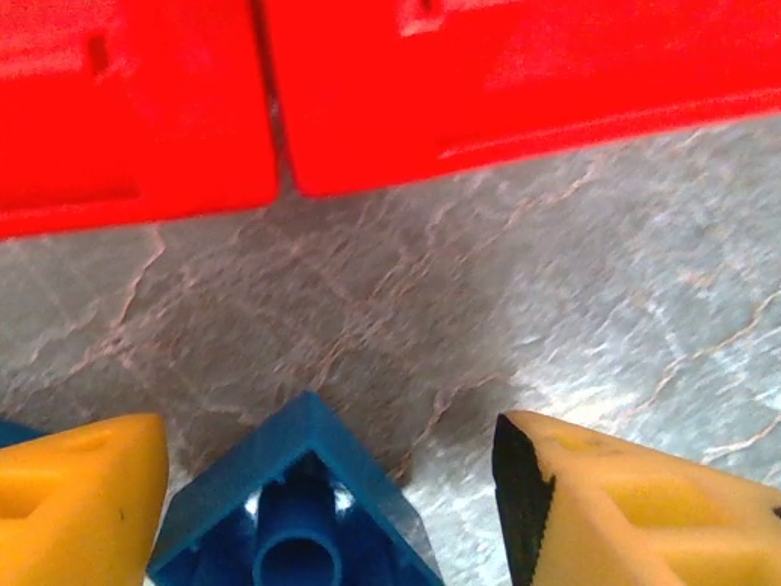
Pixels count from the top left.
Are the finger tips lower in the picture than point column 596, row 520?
no
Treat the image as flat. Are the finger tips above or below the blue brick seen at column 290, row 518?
above
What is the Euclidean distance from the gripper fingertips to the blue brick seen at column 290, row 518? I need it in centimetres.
1.3 cm
